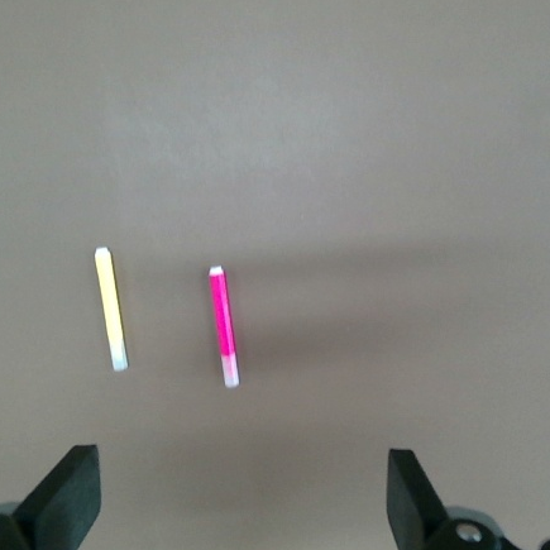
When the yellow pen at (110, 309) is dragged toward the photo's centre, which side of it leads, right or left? right
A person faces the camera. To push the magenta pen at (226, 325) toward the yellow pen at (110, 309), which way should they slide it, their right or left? right
